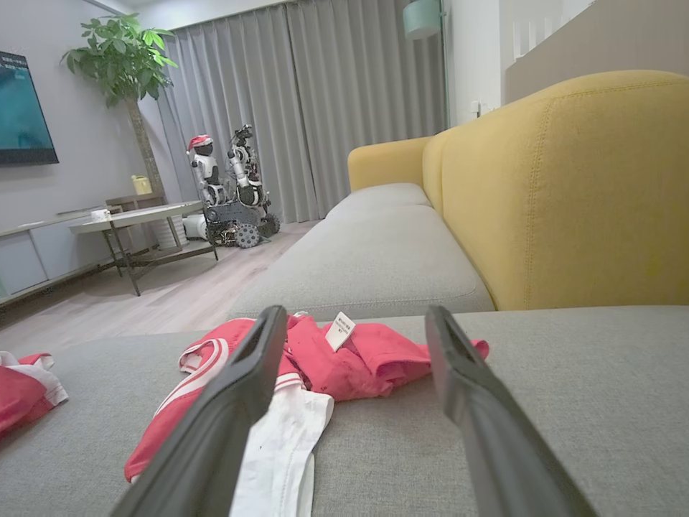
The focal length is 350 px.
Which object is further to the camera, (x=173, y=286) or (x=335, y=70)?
(x=335, y=70)

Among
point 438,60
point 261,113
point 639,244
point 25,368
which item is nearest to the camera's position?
point 25,368

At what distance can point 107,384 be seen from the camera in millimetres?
433

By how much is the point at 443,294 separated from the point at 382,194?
1615 mm

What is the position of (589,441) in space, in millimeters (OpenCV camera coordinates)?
(183, 136, 245)

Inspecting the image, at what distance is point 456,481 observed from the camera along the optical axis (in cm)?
23.1

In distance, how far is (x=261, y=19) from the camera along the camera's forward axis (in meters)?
3.58

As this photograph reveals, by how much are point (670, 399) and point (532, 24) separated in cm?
182.3

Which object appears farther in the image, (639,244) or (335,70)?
(335,70)

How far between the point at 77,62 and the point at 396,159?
263.0 centimetres

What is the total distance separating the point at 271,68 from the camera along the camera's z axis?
367.0 centimetres

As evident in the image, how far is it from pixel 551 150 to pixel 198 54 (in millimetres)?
4133

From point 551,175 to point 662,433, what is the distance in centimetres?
39.7

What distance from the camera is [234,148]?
297.6 cm

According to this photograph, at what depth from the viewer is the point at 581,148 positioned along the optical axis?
51.6 centimetres

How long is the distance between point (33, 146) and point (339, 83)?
255.6cm

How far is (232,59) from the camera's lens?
370.7cm

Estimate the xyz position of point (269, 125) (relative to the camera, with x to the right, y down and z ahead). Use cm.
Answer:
(-77.2, -137.4, 380.6)

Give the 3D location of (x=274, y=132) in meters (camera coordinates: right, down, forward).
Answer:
(-0.723, -1.305, 3.818)

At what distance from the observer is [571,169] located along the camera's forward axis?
524 millimetres

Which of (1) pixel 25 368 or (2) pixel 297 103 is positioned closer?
(1) pixel 25 368

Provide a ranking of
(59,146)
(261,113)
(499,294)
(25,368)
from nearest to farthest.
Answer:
(25,368), (499,294), (59,146), (261,113)

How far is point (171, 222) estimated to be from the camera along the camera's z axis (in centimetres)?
324.8
